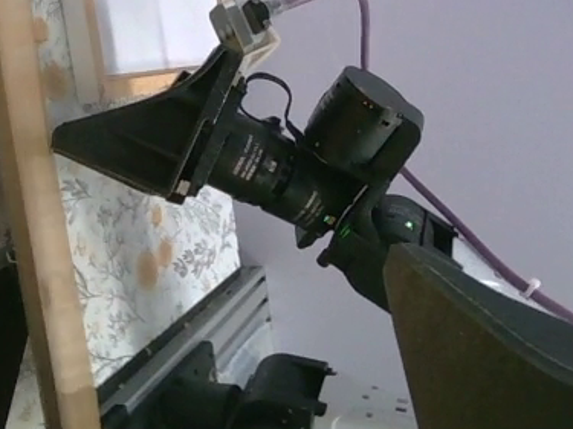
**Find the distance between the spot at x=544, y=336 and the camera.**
About 0.093m.

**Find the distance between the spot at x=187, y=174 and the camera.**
About 0.411m.

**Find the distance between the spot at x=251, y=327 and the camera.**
About 0.853m.

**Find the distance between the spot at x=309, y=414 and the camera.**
About 0.552m.

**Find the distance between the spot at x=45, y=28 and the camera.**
About 0.470m.

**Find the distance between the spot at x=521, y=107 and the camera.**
About 0.789m.

